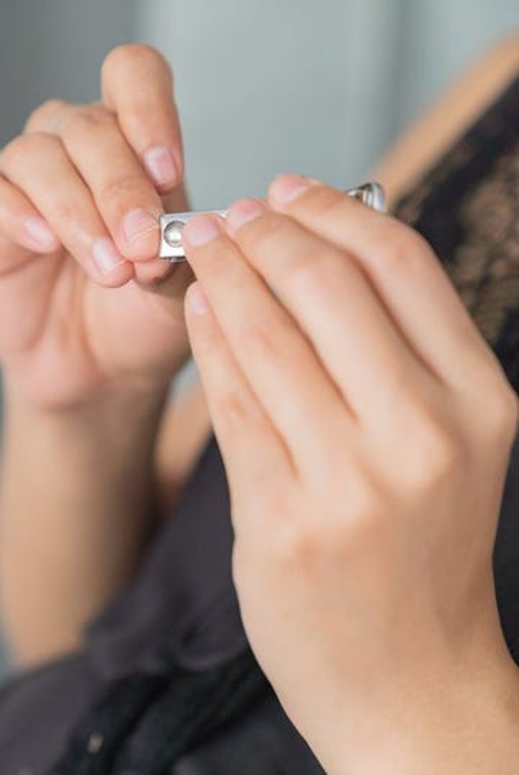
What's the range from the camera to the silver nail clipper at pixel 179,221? Roughly 59.4 cm from the viewpoint.
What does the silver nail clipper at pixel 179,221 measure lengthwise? 7.3 cm or so.
